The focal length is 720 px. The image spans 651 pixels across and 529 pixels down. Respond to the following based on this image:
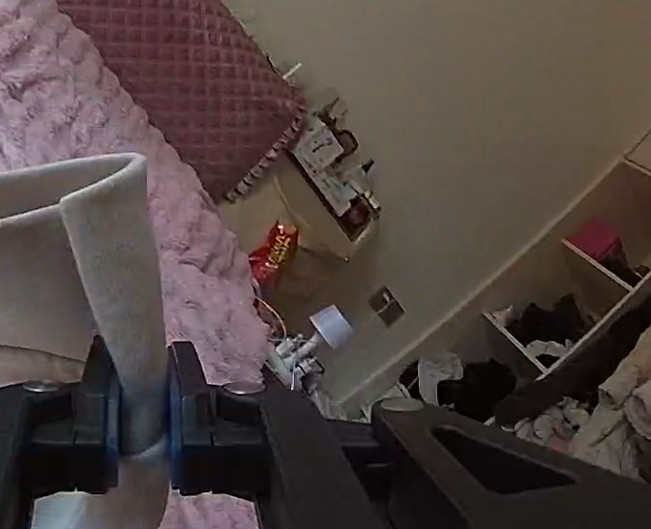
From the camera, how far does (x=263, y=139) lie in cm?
209.6

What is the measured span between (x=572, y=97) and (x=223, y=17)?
155.0 centimetres

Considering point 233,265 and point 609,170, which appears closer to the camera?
point 233,265

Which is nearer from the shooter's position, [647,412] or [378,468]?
[378,468]

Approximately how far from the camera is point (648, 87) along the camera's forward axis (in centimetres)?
295.4

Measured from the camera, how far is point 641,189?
3.006 meters

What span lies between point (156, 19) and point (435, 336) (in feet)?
5.887

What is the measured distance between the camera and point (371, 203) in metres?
2.497

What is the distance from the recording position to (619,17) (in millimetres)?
2724

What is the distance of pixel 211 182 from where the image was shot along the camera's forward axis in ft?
6.706

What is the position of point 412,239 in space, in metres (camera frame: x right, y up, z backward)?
(0.337, 0.092, -2.785)

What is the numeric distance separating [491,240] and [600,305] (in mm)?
590

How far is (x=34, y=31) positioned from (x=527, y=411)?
2.134 meters

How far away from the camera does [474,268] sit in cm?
297.9

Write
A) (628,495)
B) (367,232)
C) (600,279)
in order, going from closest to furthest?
1. (628,495)
2. (367,232)
3. (600,279)

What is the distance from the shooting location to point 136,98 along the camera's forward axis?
185.7 centimetres

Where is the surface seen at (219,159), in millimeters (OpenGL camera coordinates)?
(-301, 299, -2032)

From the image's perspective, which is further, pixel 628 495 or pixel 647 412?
pixel 647 412

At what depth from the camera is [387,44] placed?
2.406 m

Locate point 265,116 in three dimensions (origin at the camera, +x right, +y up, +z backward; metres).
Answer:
(-0.170, 0.429, -2.076)

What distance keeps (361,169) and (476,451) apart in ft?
7.807

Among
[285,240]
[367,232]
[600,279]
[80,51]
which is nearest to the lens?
[80,51]

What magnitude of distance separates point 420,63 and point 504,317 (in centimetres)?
117.6
